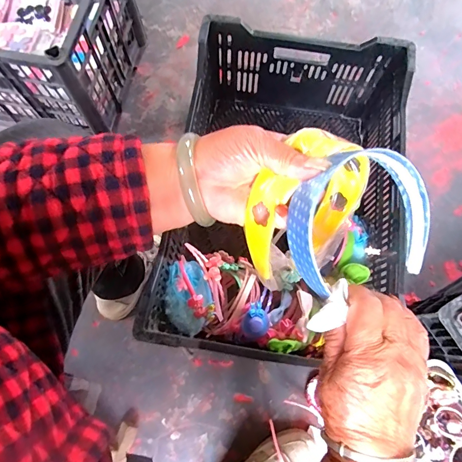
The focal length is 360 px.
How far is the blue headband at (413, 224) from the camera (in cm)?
27.3
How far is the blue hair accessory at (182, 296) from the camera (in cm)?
62.7
